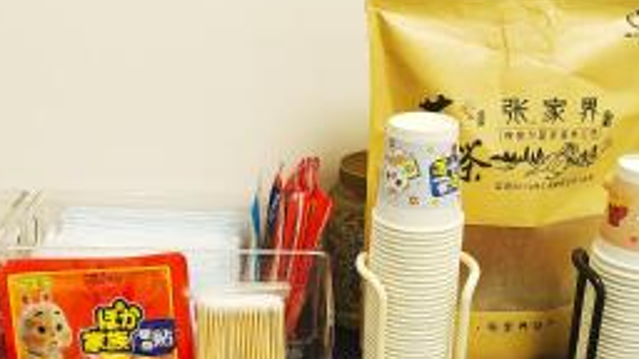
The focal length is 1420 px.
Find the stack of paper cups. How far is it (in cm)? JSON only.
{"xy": [415, 292], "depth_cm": 104.0}
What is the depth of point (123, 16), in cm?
118.5
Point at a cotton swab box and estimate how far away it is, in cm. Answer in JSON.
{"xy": [243, 335], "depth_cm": 108.6}
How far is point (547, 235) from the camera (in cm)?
112.1
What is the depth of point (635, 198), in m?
1.022
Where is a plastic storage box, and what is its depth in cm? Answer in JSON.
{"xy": [205, 275], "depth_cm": 112.2}
